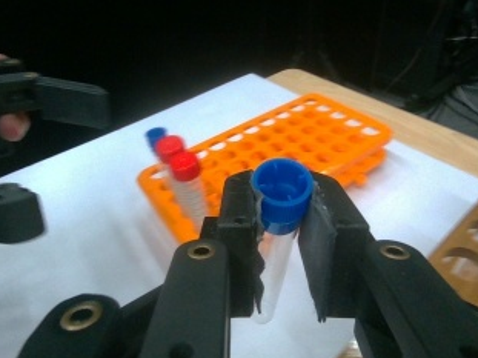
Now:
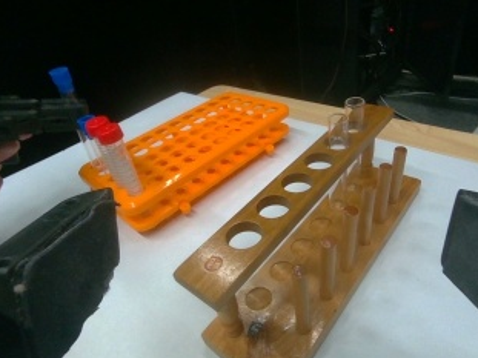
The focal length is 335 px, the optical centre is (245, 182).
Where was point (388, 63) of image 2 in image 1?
[476, 50]
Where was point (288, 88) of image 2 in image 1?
[356, 65]
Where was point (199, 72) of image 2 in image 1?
[263, 37]
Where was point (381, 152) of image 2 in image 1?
out of view
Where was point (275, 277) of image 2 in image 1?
out of view
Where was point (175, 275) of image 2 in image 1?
out of view
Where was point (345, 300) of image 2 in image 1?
out of view
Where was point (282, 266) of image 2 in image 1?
out of view
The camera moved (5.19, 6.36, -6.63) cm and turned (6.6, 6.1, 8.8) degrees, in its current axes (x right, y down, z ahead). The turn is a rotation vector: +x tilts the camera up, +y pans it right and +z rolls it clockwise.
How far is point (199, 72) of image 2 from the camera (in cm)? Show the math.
In image 1: (263, 37)
Lens distortion: small
Without the rotation = (263, 37) rotated by (-6.6, -6.1, -8.8) degrees = (209, 82)
Shift in x = 209 − 199 = 10 px
Pixels from centre = 209 − 245 = -36 px
Depth = (focal length × move right − pixels from centre × move ahead) / shift = (335 × 5.19 − (-36) × (-6.63)) / 10 = (1738.65 − 238.68) / 10 = 1499.97 / 10 = 150.0 cm
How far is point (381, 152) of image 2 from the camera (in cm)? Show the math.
In image 1: out of view, so can't triangulate
Estimated depth ≈ 39.6 cm
